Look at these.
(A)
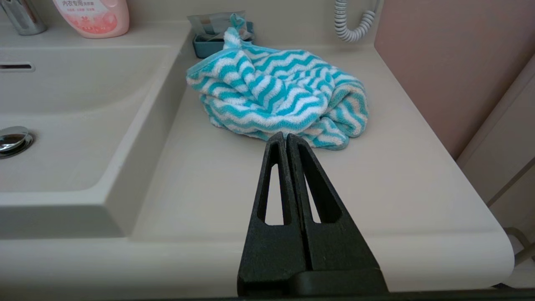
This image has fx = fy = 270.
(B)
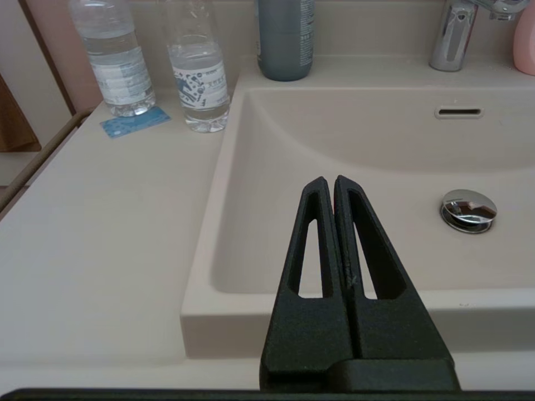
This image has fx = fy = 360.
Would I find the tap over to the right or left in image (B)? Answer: Right.
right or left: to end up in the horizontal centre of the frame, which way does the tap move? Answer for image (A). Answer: Right.
